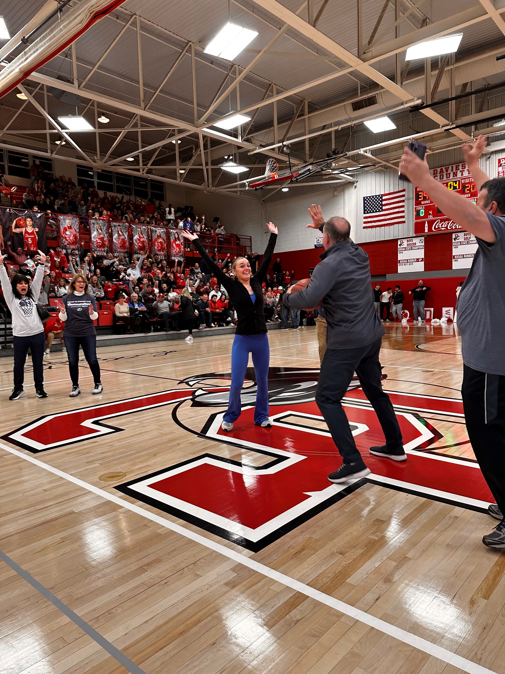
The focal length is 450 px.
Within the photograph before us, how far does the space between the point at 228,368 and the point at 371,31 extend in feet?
37.9

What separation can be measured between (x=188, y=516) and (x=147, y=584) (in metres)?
0.67

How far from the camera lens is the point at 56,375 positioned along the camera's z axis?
8.48 m

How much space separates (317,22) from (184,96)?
8.79m

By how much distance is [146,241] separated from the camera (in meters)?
18.7

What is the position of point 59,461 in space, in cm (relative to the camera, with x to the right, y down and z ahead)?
(-162, 104, 379)

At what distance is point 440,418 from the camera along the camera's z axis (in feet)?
15.5

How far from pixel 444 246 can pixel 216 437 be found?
1887 cm

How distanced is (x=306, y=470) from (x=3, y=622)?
210cm

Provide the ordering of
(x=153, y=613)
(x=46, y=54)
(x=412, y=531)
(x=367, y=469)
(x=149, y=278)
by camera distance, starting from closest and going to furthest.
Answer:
1. (x=153, y=613)
2. (x=412, y=531)
3. (x=367, y=469)
4. (x=46, y=54)
5. (x=149, y=278)

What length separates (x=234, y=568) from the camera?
2.18m

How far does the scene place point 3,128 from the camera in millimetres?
20266

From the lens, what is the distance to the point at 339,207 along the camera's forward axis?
907 inches

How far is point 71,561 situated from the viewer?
229cm

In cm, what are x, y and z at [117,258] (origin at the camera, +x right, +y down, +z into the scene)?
(-522, -303, 1752)

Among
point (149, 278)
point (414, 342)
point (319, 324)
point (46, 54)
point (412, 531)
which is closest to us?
point (412, 531)

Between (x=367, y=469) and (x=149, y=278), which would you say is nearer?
(x=367, y=469)

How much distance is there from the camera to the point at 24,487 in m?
3.25

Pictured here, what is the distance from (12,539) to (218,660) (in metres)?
1.51

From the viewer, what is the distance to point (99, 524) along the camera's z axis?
105 inches

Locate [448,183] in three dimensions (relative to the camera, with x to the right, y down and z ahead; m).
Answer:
(8.32, -6.49, 19.20)
